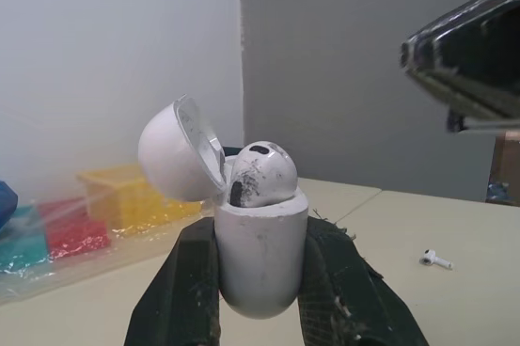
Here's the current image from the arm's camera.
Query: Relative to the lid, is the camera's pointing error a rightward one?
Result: yes
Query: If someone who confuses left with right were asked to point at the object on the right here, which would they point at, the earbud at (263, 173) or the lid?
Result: the lid
